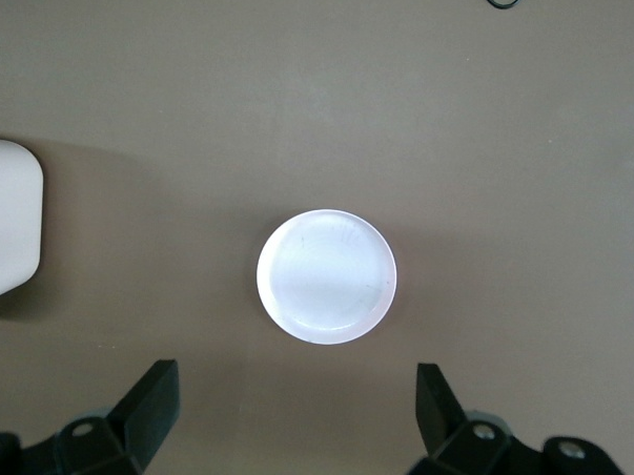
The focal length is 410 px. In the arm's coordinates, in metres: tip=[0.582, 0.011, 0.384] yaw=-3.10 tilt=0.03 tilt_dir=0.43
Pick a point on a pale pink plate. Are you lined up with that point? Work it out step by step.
Pale pink plate: at (326, 275)
Spot straight below the gripper: (326, 232)
Gap right in the picture ≈ 0.000 m
Gap up in the picture ≈ -0.059 m
Picture right, in the arm's axes = (cos(yaw), sin(yaw)) = (cos(-3.10), sin(-3.10)) = (-0.999, -0.042)
Picture up, in the arm's axes = (-sin(yaw), cos(yaw)) = (0.042, -0.999)
Move = gap right · picture right + gap up · picture up = 0.000 · (-0.999, -0.042) + (-0.059) · (0.042, -0.999) = (-0.002, 0.059) m
Goal = tip + move = (0.582, 0.011) + (-0.002, 0.059) = (0.580, 0.070) m
Distance to move = √((-0.002)² + 0.059²) = 0.059 m
Lined up (within 0.02 m)? 0.059 ≥ 0.02, so no
